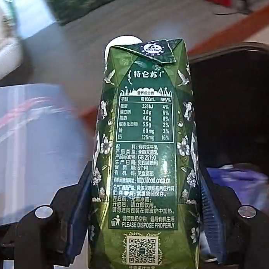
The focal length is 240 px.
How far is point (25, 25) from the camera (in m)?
2.281
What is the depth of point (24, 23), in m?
2.262
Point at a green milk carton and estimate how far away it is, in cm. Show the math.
Location: (146, 152)
Edge pixels: (93, 154), (198, 159)
Apparent size = √((198 - 93)² + (159 - 154)²) = 105 px
Real size ≈ 4.4 cm
Distance = focal length · real size / apparent size = 240 · 4.4 / 105 = 10.1 cm
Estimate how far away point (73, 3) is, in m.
2.028
